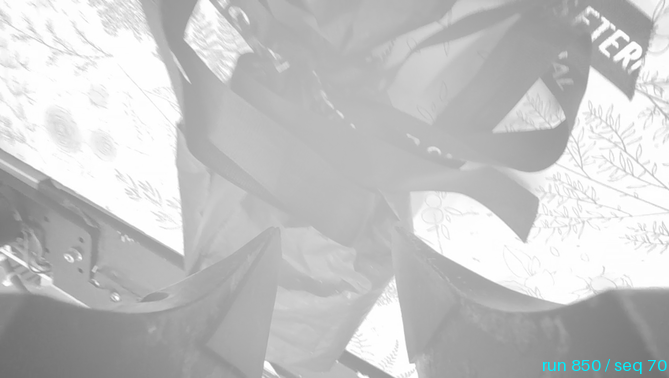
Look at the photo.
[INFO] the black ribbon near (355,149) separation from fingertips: 4.2 cm
